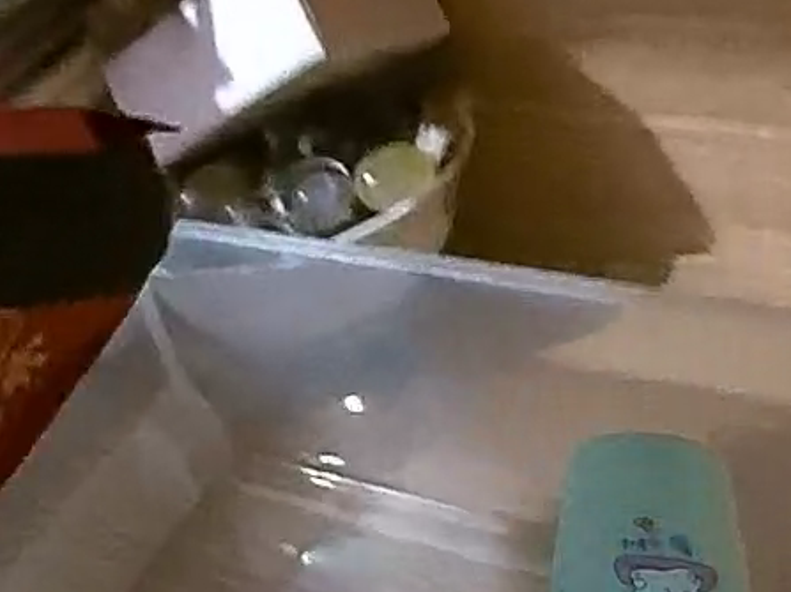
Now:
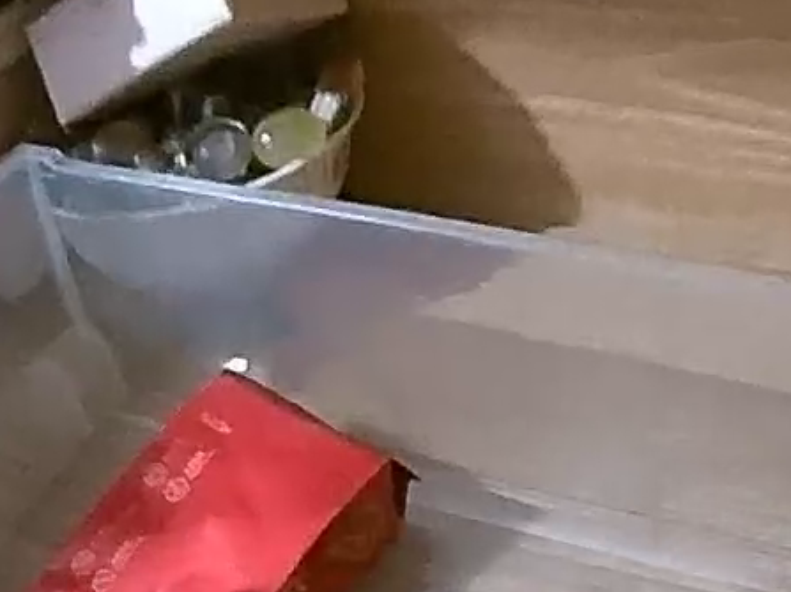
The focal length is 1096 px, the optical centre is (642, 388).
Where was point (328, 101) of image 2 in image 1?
[434, 135]
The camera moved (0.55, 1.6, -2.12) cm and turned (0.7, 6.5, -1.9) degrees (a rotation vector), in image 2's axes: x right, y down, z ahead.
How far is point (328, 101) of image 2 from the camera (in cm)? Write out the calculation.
In image 1: (434, 135)
Lens distortion: too large to triangulate
Estimated depth ≈ 29.6 cm
